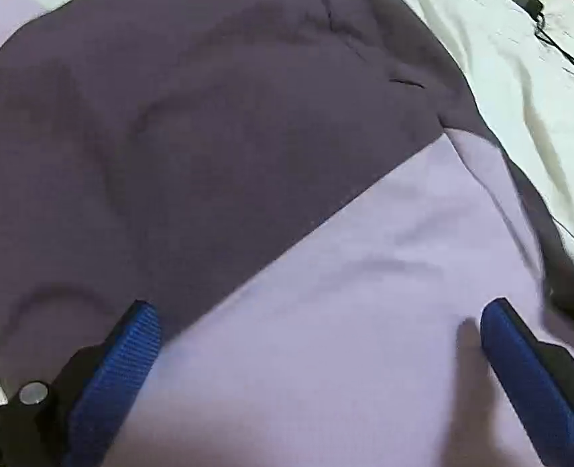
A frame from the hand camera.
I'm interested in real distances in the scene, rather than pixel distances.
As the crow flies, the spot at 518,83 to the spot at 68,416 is 50.4 centimeters.
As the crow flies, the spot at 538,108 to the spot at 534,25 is 25.2 centimeters.
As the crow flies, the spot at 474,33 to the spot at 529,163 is 20.6 centimeters.
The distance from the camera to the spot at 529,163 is 34.3 centimeters.
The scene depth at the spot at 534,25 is 50.9 centimeters.
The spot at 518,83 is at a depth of 40.6 centimeters.
